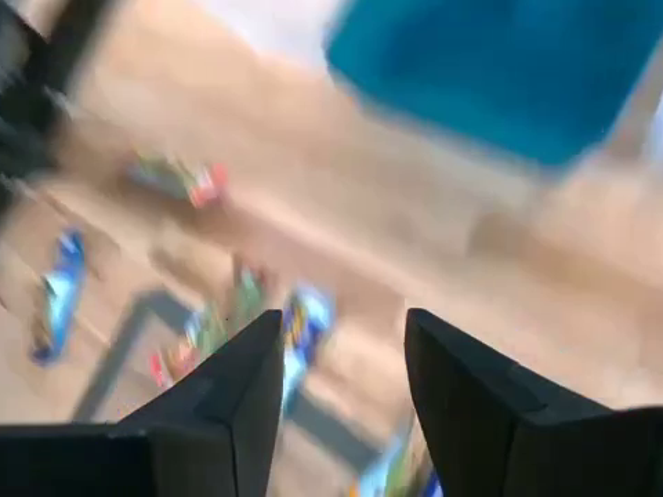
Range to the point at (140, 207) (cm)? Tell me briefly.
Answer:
Maybe 43.0 cm.
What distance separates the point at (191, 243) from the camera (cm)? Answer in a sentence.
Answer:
It's roughly 40.1 cm from the lens.
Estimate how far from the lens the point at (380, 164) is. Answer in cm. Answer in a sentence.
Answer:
Its depth is about 35.4 cm.
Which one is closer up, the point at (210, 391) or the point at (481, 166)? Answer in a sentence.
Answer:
The point at (210, 391) is closer.
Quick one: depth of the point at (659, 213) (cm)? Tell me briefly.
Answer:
Around 28.7 cm.
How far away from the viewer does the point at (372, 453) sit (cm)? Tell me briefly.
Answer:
Somewhere near 31.4 cm.
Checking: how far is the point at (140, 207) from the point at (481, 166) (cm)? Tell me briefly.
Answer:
About 31.3 cm apart.
